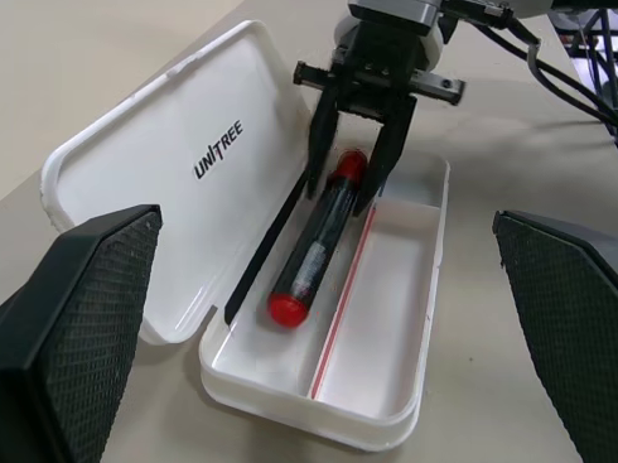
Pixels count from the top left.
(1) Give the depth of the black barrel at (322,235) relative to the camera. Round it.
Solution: 25 centimetres
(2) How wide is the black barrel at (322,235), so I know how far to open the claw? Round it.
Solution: 2 centimetres
